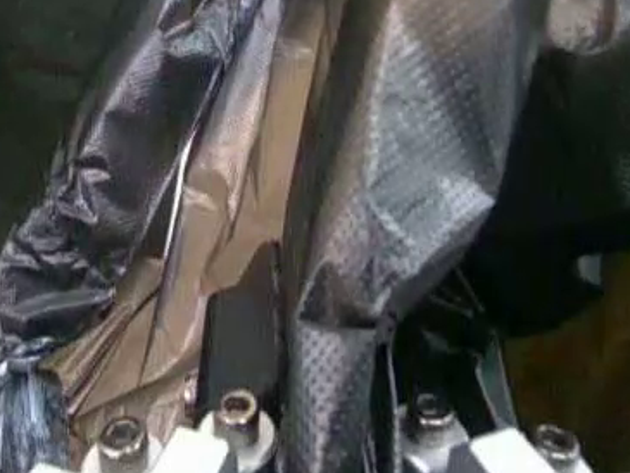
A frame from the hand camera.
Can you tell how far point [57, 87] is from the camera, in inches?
Roughly 12.9 inches

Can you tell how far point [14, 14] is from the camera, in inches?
Roughly 11.9 inches

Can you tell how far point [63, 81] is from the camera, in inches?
Roughly 12.9 inches

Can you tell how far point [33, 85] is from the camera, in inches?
Roughly 12.6 inches

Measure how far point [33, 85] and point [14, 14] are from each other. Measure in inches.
Roughly 1.3 inches

